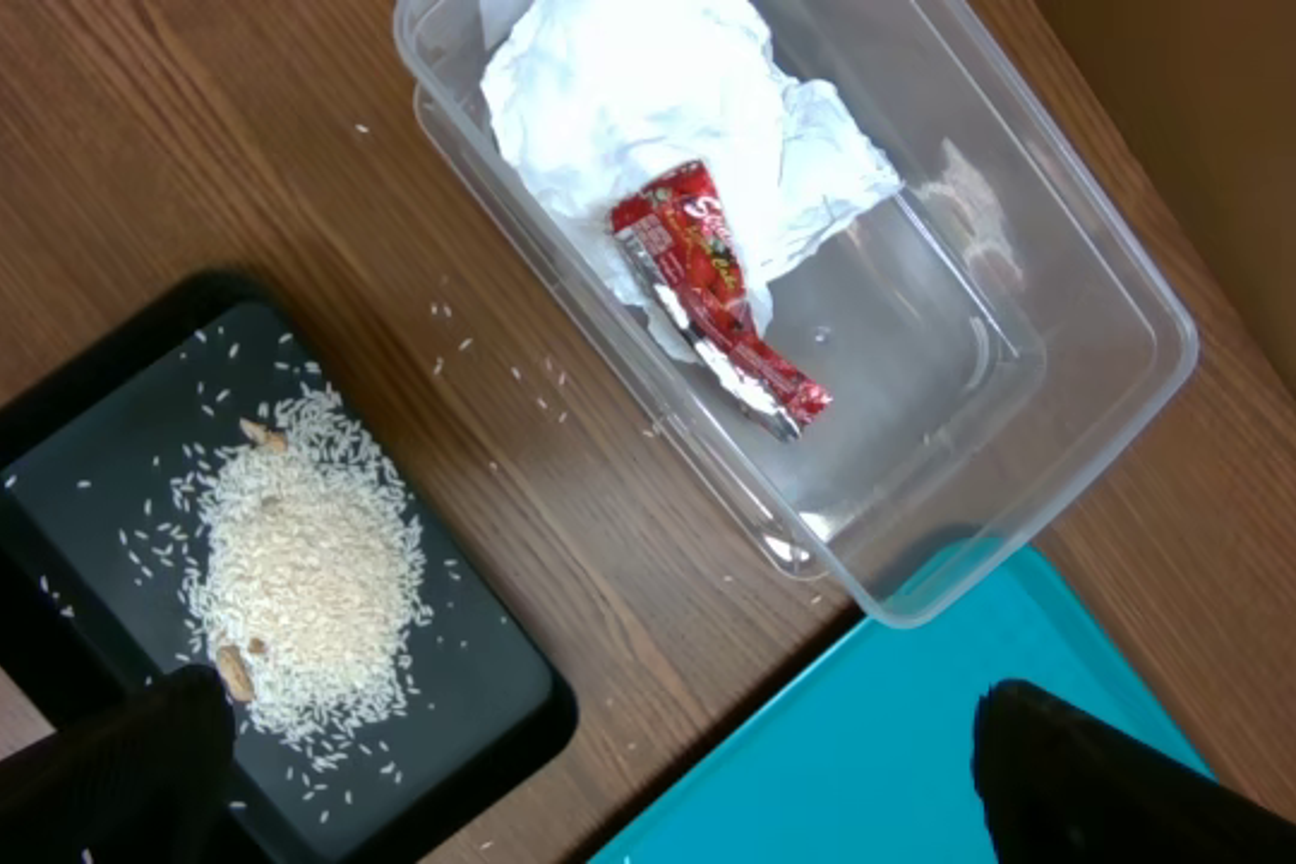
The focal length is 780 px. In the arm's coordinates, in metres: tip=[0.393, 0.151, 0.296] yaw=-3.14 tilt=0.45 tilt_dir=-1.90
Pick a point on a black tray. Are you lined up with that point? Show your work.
Black tray: at (15, 507)
Where the gripper would land: (512, 484)
Gap right in the picture ≈ -0.232 m
Gap up in the picture ≈ -0.011 m
Picture right, in the arm's axes = (cos(yaw), sin(yaw)) = (cos(-3.14), sin(-3.14)) = (-1.000, -0.002)
Picture up, in the arm's axes = (-sin(yaw), cos(yaw)) = (0.002, -1.000)
Move = gap right · picture right + gap up · picture up = -0.232 · (-1.000, -0.002) + (-0.011) · (0.002, -1.000) = (0.232, 0.011) m
New position = tip + move = (0.393, 0.151) + (0.232, 0.011) = (0.625, 0.162) m
Length of the move = √(0.232² + 0.011²) = 0.232 m
Lined up (within 0.02 m)? 0.232 ≥ 0.02, so no
